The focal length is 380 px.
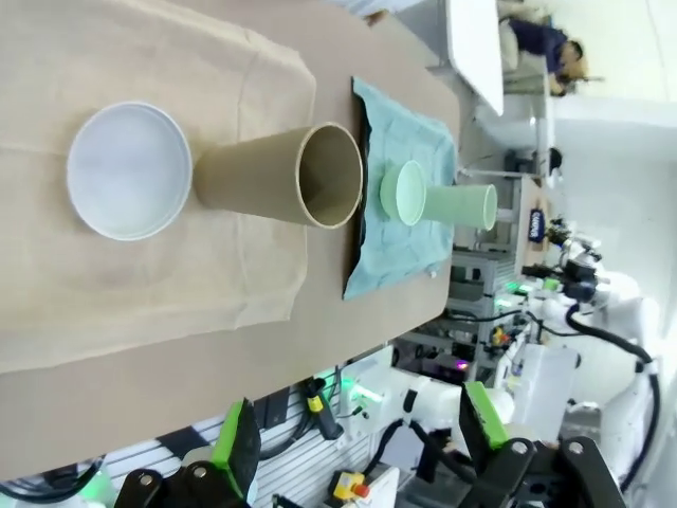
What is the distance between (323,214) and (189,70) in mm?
216

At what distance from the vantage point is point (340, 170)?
0.342 meters

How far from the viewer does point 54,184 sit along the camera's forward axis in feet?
0.843

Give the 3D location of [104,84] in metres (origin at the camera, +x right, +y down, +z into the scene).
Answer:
(-0.204, -0.158, 0.274)

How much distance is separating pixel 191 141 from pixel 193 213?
0.079 m

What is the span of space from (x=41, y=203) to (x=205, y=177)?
16.4 cm

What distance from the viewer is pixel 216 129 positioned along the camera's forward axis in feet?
1.324

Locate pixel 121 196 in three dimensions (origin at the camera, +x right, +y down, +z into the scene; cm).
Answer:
(-19.1, -5.9, 30.7)

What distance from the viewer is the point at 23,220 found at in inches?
9.32

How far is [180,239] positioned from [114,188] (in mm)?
103

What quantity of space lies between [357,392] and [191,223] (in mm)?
687

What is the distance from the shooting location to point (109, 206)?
0.301 meters

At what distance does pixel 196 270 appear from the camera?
1.359ft

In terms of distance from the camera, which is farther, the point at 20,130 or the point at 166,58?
the point at 166,58

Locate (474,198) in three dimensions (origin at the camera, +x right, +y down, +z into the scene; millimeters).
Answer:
(254, -114, 652)

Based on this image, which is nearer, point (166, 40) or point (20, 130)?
point (20, 130)

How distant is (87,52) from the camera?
0.815ft

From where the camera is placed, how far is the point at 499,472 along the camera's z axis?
0.262 feet

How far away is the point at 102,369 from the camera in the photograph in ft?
1.107

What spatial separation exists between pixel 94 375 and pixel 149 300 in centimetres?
10.1
